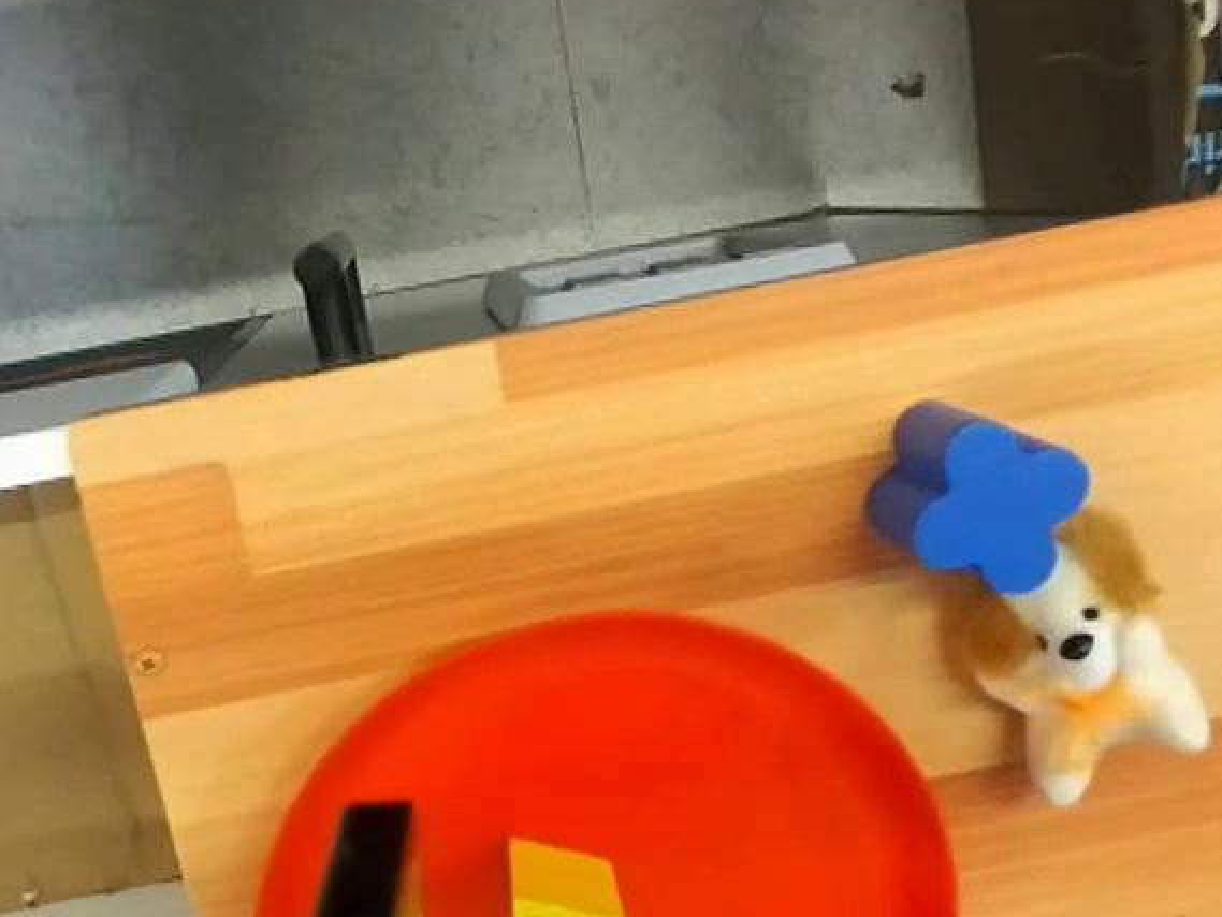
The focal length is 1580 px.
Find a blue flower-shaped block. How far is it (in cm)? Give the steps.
Pixel: (993, 505)
Edges: (891, 468), (1055, 530)
Span in pixels = sqrt((1055 - 891)^2 + (530 - 468)^2) = 175 px
Real span ≈ 4.3 cm
Depth = focal length * real span / span in pixels = 1580 * 4.3 / 175 = 38.8 cm
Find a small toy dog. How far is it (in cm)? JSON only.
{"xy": [1100, 679], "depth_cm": 37.1}
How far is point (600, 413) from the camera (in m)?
0.39
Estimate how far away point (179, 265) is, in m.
0.91
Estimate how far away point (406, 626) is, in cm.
39.8
